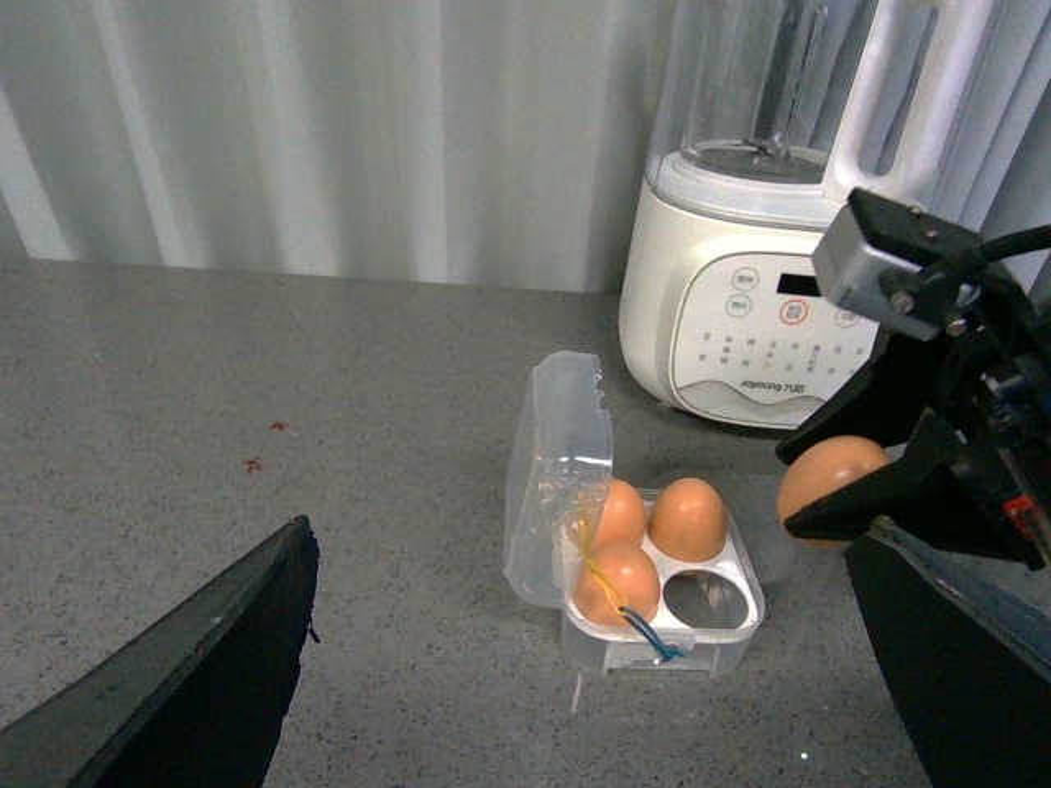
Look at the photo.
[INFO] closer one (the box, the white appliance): box
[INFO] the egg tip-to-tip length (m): 0.044
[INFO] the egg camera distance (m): 0.258
